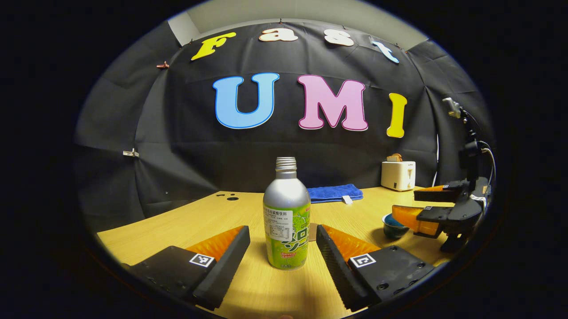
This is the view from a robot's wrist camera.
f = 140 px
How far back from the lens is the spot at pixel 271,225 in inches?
roughly 6.4in
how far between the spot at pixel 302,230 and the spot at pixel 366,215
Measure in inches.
roughly 13.3in
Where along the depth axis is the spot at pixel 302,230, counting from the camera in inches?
roughly 6.4in
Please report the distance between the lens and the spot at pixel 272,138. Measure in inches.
roughly 23.9in
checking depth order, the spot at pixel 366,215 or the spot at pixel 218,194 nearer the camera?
the spot at pixel 366,215
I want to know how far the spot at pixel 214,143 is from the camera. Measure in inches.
roughly 24.1in
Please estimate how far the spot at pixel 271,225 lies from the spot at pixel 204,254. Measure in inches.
roughly 3.9in
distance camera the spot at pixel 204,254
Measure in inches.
roughly 3.0in
